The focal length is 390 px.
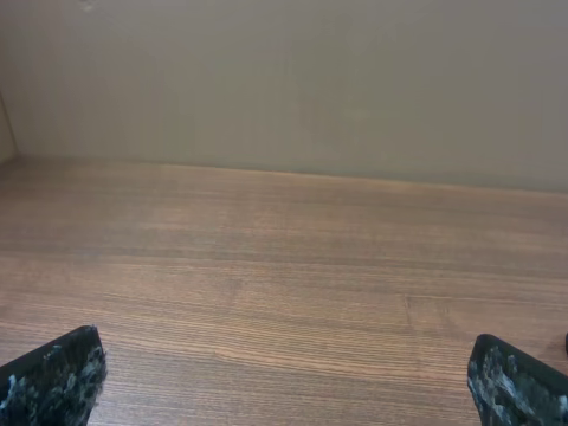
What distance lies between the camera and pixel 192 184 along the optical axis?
585mm

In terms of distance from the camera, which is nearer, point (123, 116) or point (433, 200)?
point (433, 200)

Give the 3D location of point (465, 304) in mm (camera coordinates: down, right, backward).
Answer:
(88, 175, -364)

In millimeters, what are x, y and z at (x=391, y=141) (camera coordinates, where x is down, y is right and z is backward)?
(-113, 168, -599)

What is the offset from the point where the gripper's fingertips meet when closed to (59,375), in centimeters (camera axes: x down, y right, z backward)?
(-0.1, -4.7, 1.7)

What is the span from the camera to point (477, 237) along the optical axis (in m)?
0.472

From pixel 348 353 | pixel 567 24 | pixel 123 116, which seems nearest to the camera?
pixel 348 353

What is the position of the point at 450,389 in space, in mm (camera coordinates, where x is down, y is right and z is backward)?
(132, 125, -282)

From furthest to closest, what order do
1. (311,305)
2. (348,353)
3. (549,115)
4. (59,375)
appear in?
(549,115) → (311,305) → (348,353) → (59,375)

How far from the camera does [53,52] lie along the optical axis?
1.950 feet

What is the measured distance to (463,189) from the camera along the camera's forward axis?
58.8cm

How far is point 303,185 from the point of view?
594 millimetres

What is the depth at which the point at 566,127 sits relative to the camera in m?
0.555

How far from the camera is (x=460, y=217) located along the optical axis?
513mm

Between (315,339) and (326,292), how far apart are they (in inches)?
2.40

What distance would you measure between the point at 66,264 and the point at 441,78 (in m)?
0.538

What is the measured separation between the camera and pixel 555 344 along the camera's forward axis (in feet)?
1.054

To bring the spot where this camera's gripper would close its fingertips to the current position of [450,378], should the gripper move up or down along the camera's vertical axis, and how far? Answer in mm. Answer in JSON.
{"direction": "down", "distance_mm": 94}

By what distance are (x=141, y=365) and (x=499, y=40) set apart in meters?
0.580

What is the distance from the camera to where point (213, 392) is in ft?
0.915

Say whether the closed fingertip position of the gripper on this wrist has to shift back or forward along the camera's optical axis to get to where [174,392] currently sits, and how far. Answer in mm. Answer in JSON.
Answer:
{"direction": "forward", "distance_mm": 183}

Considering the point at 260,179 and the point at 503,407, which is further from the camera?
the point at 260,179

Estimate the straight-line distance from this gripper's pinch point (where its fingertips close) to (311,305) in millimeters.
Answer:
272

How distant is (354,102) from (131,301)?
0.415 metres

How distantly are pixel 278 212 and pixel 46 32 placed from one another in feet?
1.471

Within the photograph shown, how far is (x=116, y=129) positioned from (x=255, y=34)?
0.922 feet
